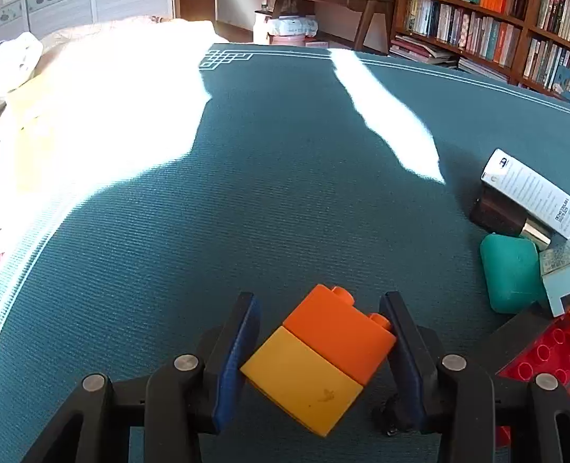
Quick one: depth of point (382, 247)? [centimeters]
approximately 16.4 cm
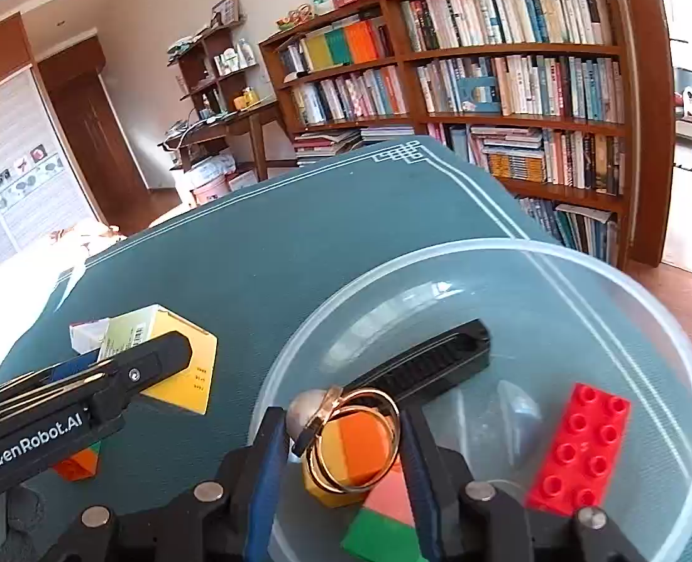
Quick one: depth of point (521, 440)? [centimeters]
approximately 15.7 cm
